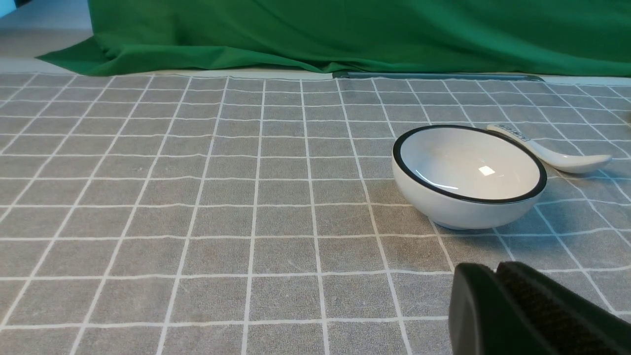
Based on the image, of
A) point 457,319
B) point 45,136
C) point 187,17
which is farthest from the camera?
point 187,17

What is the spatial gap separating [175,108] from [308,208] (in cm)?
23.5

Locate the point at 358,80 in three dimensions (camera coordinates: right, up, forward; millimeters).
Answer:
(55, 138, 599)

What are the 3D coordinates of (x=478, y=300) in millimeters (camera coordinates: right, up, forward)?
(35, -25, 97)

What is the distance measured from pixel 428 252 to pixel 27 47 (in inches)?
25.01

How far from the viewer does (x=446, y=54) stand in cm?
62.4

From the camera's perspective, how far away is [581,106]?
1.855 feet

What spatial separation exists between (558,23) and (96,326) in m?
0.655

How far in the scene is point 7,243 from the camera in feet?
1.066

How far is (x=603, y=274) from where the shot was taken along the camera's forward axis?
323mm

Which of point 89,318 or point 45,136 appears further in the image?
point 45,136

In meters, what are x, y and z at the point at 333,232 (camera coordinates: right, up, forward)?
(0.012, -0.039, 0.348)

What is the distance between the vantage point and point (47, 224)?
1.128ft

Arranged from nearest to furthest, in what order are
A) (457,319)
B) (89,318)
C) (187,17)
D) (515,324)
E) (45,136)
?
(515,324) < (457,319) < (89,318) < (45,136) < (187,17)

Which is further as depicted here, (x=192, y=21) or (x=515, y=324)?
(x=192, y=21)

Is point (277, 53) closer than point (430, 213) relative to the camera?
No

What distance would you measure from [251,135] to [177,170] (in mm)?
92

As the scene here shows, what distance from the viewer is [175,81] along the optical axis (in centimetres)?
57.4

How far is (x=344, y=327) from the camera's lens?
0.276 metres

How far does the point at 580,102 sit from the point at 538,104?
66mm

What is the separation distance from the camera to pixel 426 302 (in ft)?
0.969

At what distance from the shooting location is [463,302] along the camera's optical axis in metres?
0.106

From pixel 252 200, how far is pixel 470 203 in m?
0.176
